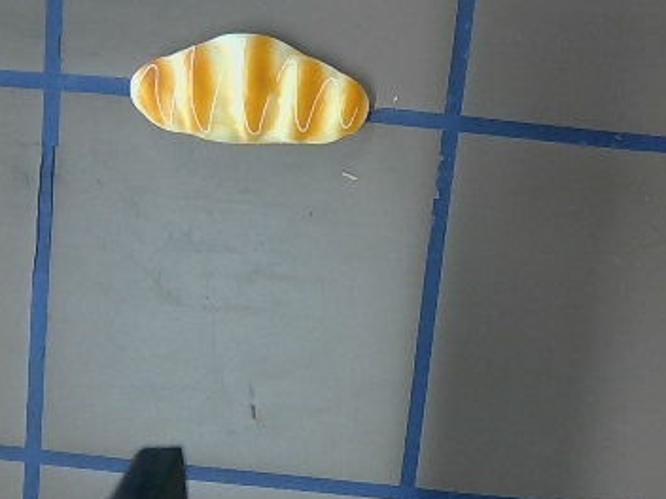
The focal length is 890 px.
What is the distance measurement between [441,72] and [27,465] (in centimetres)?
36.0

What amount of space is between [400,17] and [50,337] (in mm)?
291

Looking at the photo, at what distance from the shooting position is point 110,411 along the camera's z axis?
0.570 meters

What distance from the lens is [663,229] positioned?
0.526 meters

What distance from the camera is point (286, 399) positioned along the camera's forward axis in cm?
56.1

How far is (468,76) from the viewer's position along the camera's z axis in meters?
0.519

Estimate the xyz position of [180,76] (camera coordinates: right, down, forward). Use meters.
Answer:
(-0.086, -0.098, 0.508)

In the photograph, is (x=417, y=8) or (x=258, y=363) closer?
(x=417, y=8)

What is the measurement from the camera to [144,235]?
54.9 cm

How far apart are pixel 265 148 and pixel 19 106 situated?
0.487ft

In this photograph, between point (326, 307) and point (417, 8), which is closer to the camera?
point (417, 8)

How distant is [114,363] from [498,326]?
0.241m

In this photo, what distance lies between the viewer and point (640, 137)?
20.40 inches

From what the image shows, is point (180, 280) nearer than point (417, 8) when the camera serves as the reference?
No

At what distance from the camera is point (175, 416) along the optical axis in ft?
1.862

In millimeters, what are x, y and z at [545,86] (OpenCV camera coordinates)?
(126, -97, 517)

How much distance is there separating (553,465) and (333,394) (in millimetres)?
147

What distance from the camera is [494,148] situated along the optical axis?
0.525 m

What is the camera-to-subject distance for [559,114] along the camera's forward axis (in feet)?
1.704

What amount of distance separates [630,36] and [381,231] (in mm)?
187

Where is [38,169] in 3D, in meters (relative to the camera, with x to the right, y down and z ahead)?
(-0.177, -0.049, 0.546)
